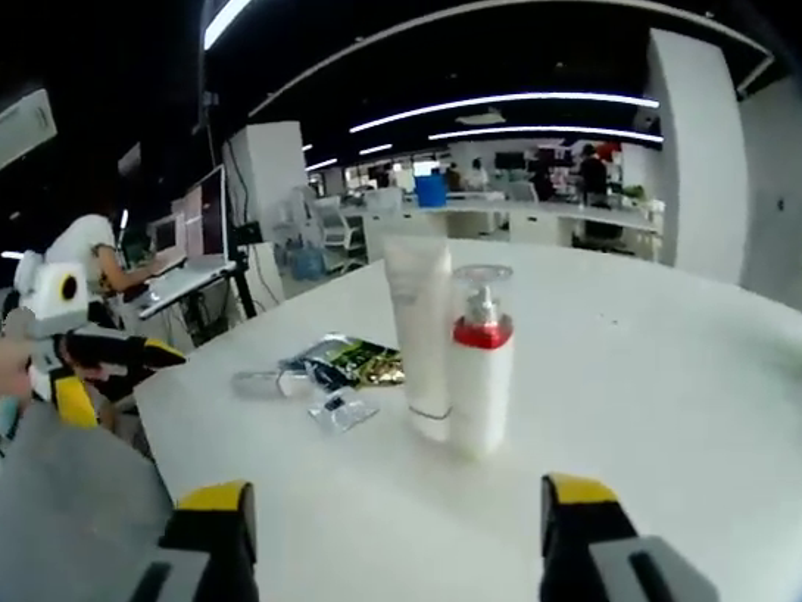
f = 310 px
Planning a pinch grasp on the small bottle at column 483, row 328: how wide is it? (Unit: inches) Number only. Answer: 1.8
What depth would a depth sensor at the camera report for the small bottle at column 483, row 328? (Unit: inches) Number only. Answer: 7.9
